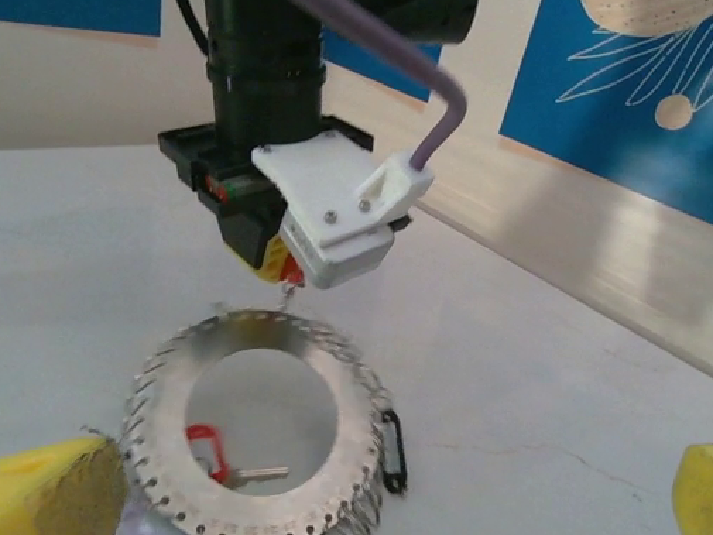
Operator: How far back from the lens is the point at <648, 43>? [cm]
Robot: 54.1
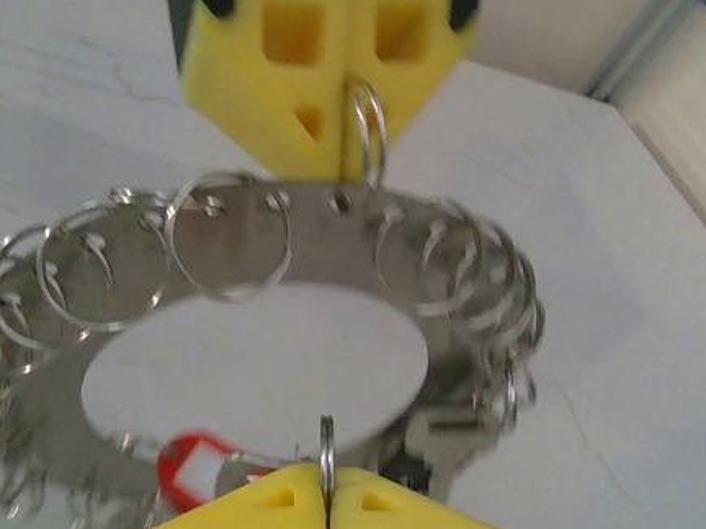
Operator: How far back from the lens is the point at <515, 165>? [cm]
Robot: 56.6
